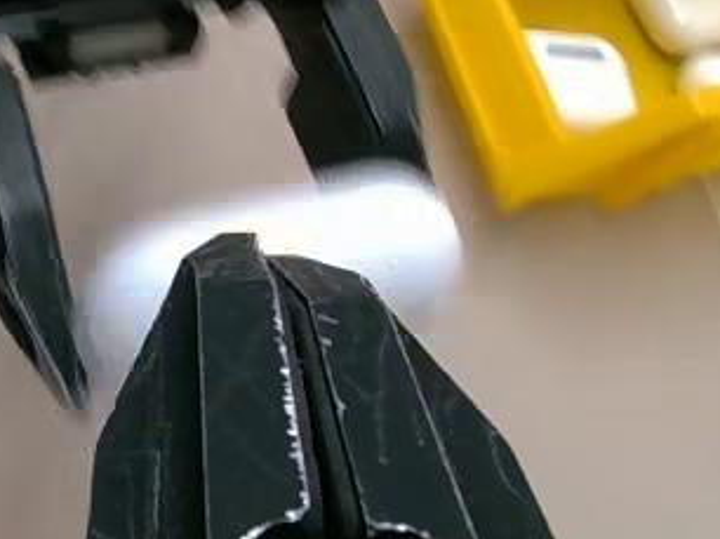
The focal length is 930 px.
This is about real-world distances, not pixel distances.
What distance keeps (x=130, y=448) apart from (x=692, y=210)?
13.29 inches

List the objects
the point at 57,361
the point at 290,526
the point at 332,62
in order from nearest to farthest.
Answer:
1. the point at 290,526
2. the point at 57,361
3. the point at 332,62

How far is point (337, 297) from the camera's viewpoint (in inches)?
3.05

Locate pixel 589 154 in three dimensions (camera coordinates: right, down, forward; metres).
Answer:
(0.069, -0.036, 0.299)

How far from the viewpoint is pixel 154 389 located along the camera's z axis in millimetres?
69

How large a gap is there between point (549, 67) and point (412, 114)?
0.196 metres

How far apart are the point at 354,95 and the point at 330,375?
0.096m

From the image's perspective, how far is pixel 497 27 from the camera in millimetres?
317

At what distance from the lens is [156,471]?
0.063 m

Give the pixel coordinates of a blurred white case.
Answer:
[269, 245]

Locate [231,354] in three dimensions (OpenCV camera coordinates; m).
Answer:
(-0.010, 0.006, 0.069)

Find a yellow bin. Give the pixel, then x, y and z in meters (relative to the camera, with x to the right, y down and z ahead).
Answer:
(678, 10), at (0.123, -0.102, 0.381)

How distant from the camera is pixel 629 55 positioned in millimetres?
386

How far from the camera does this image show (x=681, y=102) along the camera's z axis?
0.930 feet

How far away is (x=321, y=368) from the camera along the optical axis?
0.232 ft

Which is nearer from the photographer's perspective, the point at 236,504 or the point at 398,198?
the point at 236,504

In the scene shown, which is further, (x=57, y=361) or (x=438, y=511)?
(x=57, y=361)

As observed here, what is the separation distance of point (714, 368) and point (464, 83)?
13.3cm

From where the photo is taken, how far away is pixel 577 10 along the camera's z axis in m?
0.382
